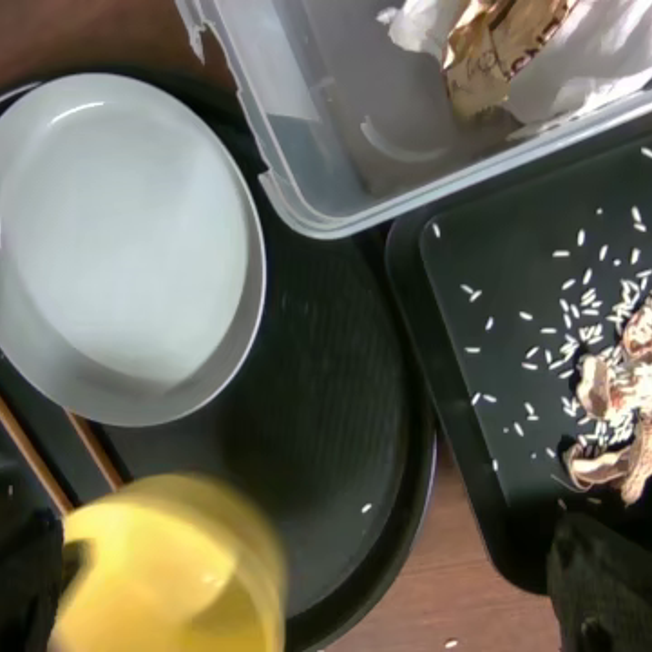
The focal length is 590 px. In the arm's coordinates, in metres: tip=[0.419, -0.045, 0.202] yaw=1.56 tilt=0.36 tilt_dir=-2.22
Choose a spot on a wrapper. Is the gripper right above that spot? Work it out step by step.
Wrapper: pixel (498, 47)
Spot straight below the gripper: (425, 314)
Error right in the picture ≈ 0.025 m
Error up in the picture ≈ 0.112 m
Picture right, in the arm's axes = (cos(yaw), sin(yaw)) = (cos(1.56), sin(1.56)) = (0.011, 1.000)
Picture up, in the arm's axes = (-sin(yaw), cos(yaw)) = (-1.000, 0.011)
Move = error right × picture right + error up × picture up = 0.025 × (0.011, 1.000) + 0.112 × (-1.000, 0.011) = (-0.112, 0.026) m
Goal = tip + move = (0.419, -0.045) + (-0.112, 0.026) = (0.307, -0.019) m
Distance to move = √((-0.112)² + 0.026²) = 0.115 m
Lined up (within 0.02 m)? 0.115 ≥ 0.02, so no
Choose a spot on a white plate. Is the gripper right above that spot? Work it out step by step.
White plate: pixel (113, 245)
Spot straight below the gripper: (425, 314)
Error right in the picture ≈ -0.175 m
Error up in the picture ≈ 0.026 m
Picture right, in the arm's axes = (cos(yaw), sin(yaw)) = (cos(1.56), sin(1.56)) = (0.011, 1.000)
Picture up, in the arm's axes = (-sin(yaw), cos(yaw)) = (-1.000, 0.011)
Move = error right × picture right + error up × picture up = -0.175 × (0.011, 1.000) + 0.026 × (-1.000, 0.011) = (-0.028, -0.175) m
Goal = tip + move = (0.419, -0.045) + (-0.028, -0.175) = (0.391, -0.220) m
Distance to move = √((-0.028)² + (-0.175)²) = 0.177 m
Lined up (within 0.02 m)? 0.177 ≥ 0.02, so no
